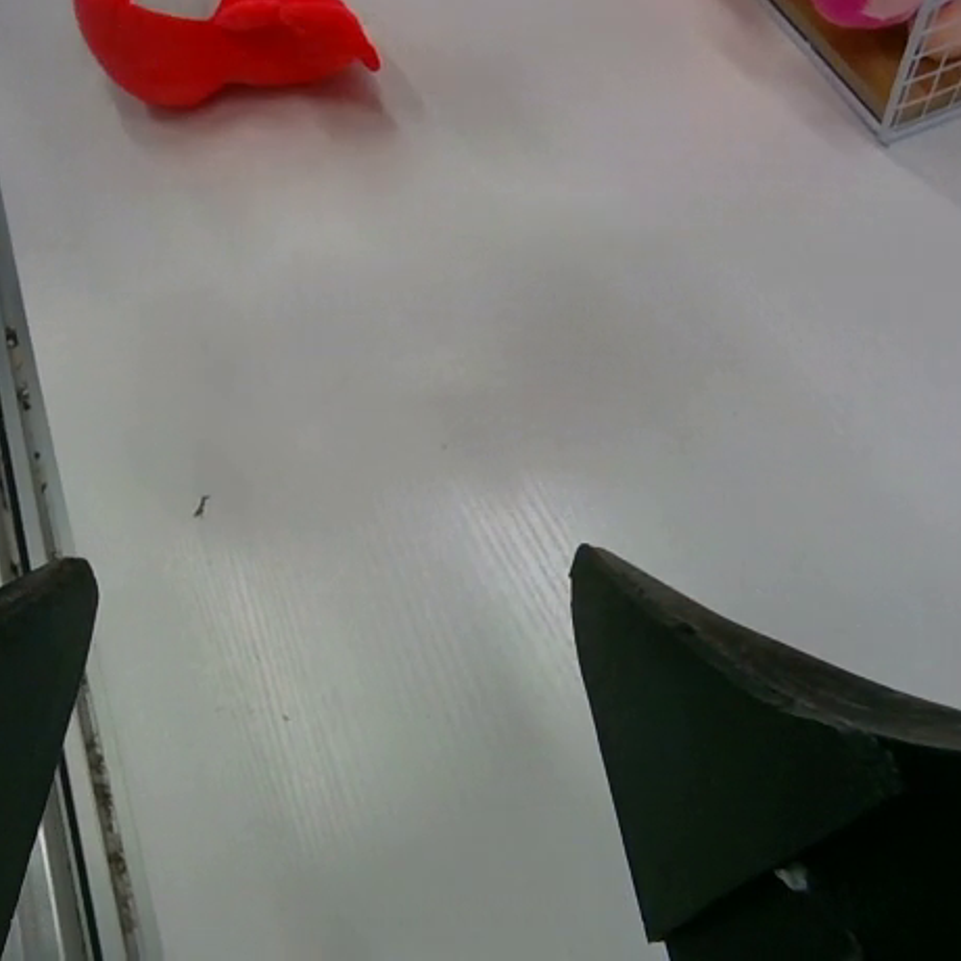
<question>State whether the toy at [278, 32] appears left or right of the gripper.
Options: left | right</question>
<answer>left</answer>
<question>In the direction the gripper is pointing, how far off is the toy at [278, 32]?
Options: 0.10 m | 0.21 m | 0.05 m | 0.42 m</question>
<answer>0.42 m</answer>
